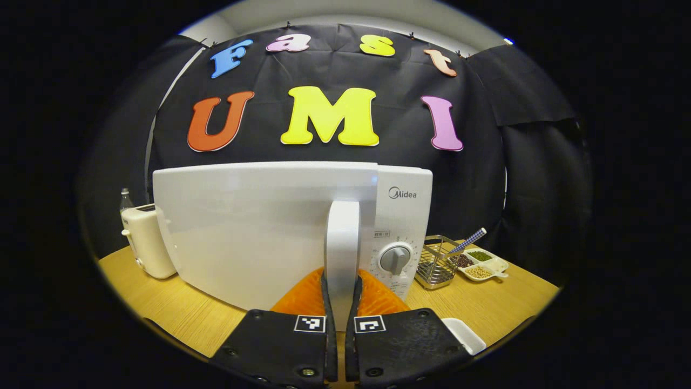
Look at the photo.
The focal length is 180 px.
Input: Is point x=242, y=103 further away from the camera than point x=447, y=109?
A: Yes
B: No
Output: B
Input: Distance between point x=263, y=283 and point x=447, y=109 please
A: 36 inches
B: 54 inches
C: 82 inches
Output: A
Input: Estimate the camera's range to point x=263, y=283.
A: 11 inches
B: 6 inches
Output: B
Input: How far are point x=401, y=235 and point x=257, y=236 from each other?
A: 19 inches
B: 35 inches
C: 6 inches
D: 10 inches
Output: C
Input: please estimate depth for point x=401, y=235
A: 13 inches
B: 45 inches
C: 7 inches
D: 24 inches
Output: C
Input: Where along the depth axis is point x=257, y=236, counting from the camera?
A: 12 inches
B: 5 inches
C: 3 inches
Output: B
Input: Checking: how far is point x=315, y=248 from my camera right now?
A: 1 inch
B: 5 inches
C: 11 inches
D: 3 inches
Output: B
